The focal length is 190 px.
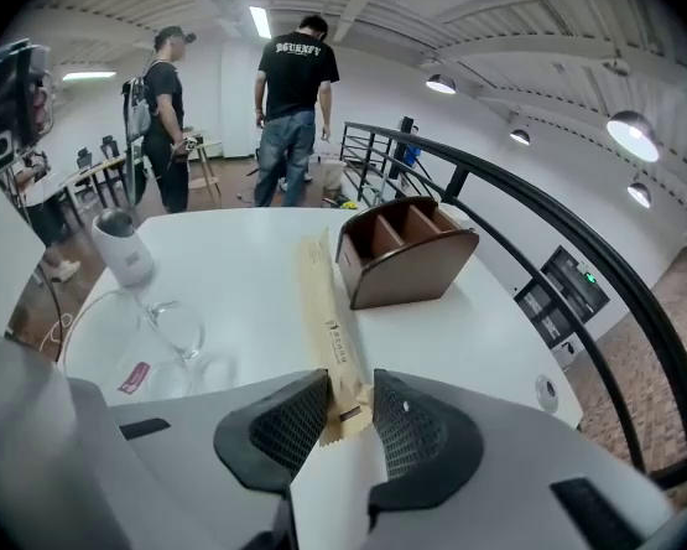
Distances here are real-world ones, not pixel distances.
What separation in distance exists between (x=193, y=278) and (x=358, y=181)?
2.725 meters

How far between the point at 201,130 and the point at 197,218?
4795 mm

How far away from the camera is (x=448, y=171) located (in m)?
3.896

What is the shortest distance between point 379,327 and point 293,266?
146 millimetres

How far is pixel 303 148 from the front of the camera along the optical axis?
130.4 centimetres

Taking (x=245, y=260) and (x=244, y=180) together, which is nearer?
(x=245, y=260)

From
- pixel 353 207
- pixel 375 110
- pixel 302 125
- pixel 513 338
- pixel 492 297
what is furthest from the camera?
pixel 375 110

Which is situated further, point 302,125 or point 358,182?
point 358,182

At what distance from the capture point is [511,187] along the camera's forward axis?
0.518 m

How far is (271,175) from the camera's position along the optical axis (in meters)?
1.419

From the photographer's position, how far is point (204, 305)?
0.197 m

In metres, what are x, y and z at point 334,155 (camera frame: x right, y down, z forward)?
(-0.201, -2.638, 3.724)

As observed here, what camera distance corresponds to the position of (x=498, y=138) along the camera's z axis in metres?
3.351

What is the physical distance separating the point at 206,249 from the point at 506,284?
5671mm

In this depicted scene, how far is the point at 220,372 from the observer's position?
0.490ft

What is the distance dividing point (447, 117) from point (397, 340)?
206.55 inches

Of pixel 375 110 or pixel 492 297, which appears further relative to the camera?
pixel 375 110

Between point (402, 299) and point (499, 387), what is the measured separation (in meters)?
0.172

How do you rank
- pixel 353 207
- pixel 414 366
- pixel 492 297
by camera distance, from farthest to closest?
1. pixel 353 207
2. pixel 492 297
3. pixel 414 366

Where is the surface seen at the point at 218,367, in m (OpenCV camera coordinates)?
(-0.123, 0.090, 0.152)

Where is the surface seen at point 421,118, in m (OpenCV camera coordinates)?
(1.686, -3.456, 3.214)

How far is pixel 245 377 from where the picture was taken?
0.152m

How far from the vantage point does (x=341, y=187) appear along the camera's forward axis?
2.607 m
